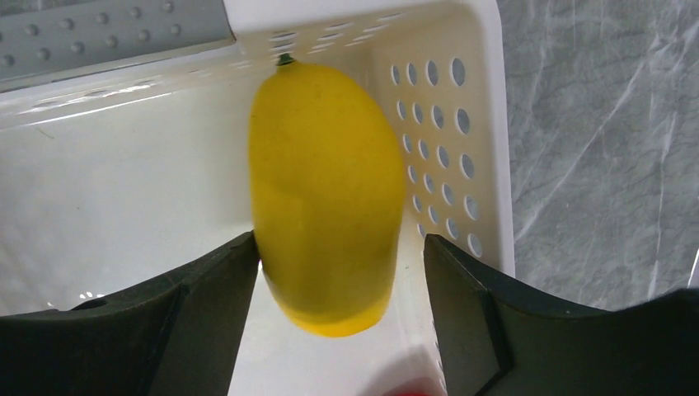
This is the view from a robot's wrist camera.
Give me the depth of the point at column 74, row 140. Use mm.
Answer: 147 mm
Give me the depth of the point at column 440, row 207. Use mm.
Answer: 146 mm
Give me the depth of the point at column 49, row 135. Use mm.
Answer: 144 mm
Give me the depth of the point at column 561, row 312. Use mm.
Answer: 67 mm
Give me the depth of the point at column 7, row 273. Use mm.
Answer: 155 mm
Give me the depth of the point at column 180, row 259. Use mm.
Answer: 171 mm
